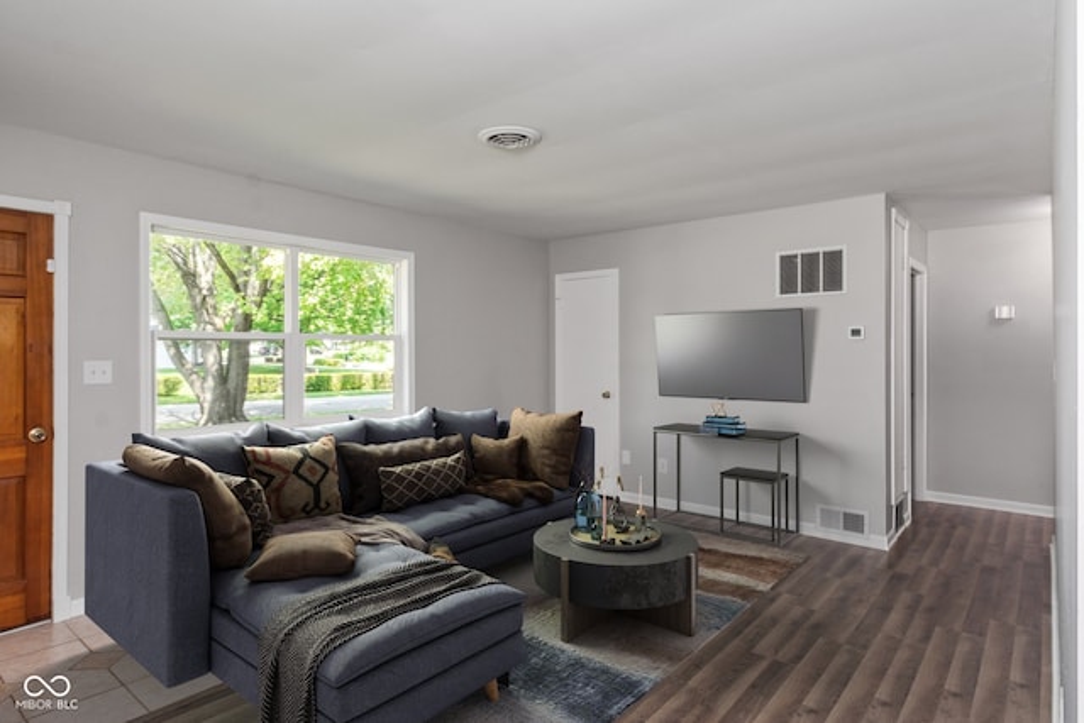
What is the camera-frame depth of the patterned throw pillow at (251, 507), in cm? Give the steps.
Edge pixels: (221, 472), (259, 548)
Actual span across the line of sight ≈ 37.9 cm
Span in pixels = sqrt((259 - 221)^2 + (548 - 472)^2) = 85 px
Focal length ≈ 650 px
Distance from the camera = focal length * actual span / span in pixels = 650 * 37.9 / 85 = 289.8 cm
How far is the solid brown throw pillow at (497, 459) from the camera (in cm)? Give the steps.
Edge pixels: (471, 458), (522, 458)
Actual span across the line of sight ≈ 34.6 cm
Span in pixels = 522 - 471 = 51 px
Distance from the camera = focal length * actual span / span in pixels = 650 * 34.6 / 51 = 441.0 cm
